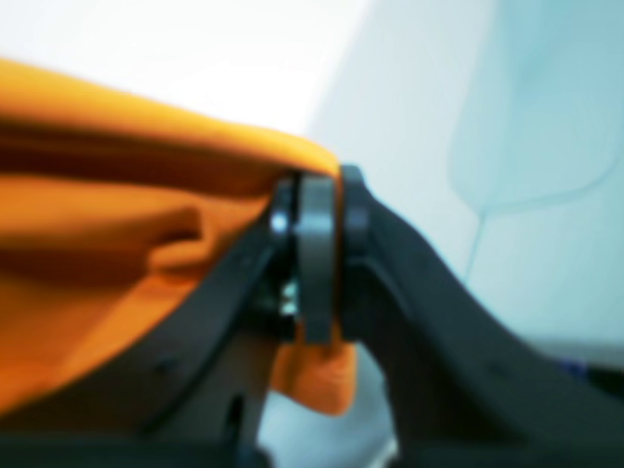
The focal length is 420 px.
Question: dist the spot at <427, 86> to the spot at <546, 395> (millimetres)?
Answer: 304 mm.

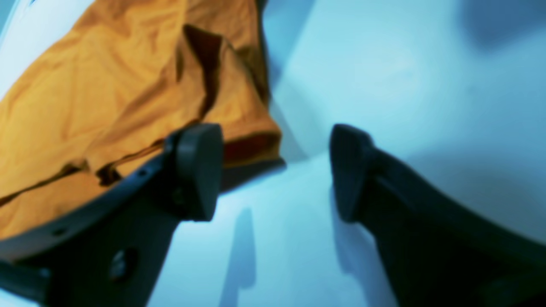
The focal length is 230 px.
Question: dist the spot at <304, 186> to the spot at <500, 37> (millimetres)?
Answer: 144 mm.

